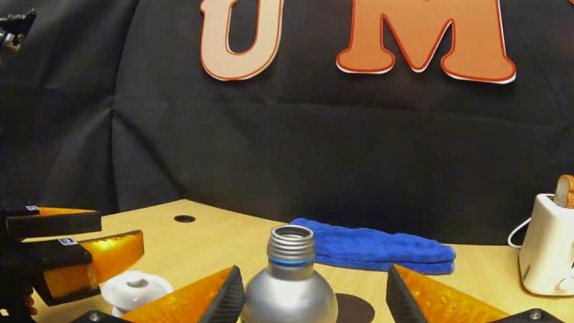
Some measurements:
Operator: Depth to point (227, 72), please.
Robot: Roughly 64.7 cm
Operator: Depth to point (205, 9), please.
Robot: Roughly 66.7 cm
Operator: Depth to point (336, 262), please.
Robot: Roughly 47.7 cm
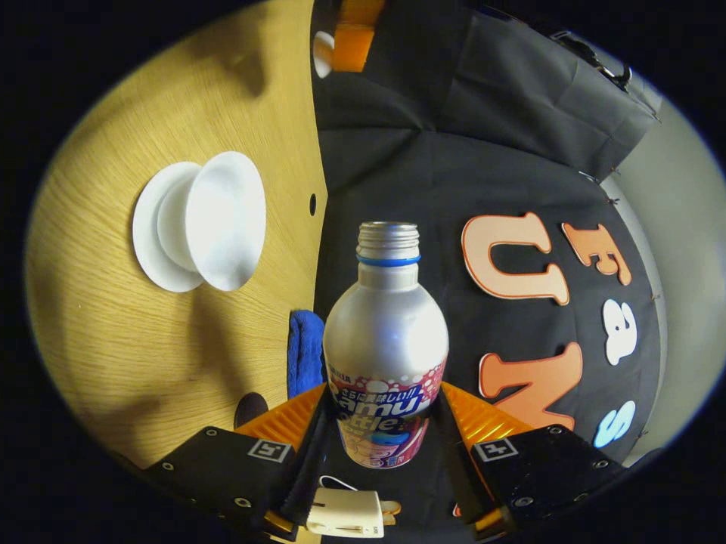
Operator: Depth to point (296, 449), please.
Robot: Roughly 6.8 cm
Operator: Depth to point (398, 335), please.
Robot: Roughly 9.1 cm
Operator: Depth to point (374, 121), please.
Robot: Roughly 64.3 cm
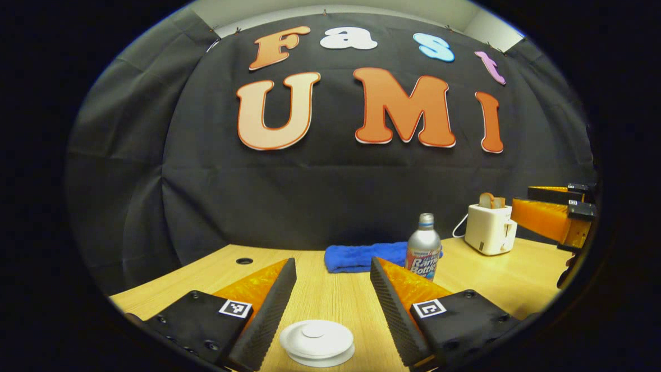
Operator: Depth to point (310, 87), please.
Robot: Roughly 54.0 cm
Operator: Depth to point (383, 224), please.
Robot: Roughly 59.5 cm
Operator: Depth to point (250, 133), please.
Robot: Roughly 58.1 cm
